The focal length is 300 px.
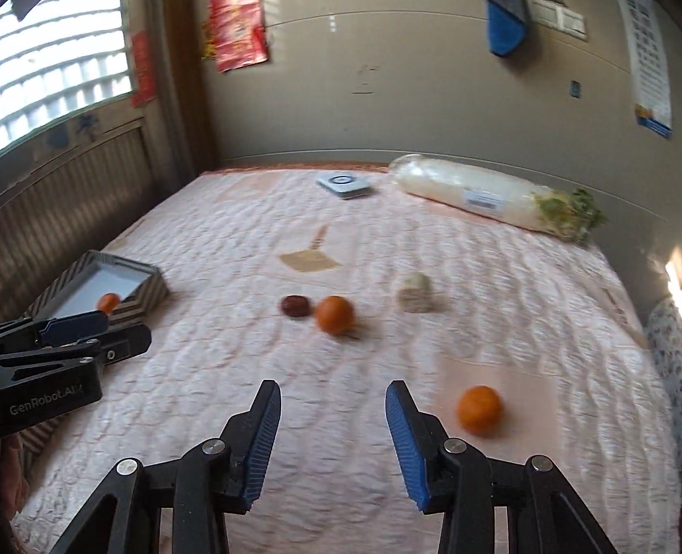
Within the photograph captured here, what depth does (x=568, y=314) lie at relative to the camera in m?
0.24

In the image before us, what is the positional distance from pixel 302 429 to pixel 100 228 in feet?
2.20

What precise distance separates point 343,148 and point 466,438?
0.77 m

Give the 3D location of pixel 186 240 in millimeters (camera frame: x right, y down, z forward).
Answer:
(-230, -60, 406)

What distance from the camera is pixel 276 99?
0.72m

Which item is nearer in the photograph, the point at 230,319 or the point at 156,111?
the point at 230,319

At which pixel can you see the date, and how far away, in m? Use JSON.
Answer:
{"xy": [296, 306], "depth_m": 0.261}

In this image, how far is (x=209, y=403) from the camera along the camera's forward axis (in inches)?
7.72

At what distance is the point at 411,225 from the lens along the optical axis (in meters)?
0.39

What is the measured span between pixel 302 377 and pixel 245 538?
12.5 centimetres

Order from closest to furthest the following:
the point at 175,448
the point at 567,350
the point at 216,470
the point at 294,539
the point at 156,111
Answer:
the point at 216,470
the point at 294,539
the point at 175,448
the point at 567,350
the point at 156,111

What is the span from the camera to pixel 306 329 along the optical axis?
254 millimetres

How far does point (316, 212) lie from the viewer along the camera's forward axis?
43.6cm

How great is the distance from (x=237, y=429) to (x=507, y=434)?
17.9 centimetres

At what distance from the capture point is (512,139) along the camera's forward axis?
0.63 metres

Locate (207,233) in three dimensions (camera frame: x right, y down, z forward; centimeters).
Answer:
(-19.8, -7.0, 41.6)

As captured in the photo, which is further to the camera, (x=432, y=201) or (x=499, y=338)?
(x=432, y=201)

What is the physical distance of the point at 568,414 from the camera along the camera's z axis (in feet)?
0.53
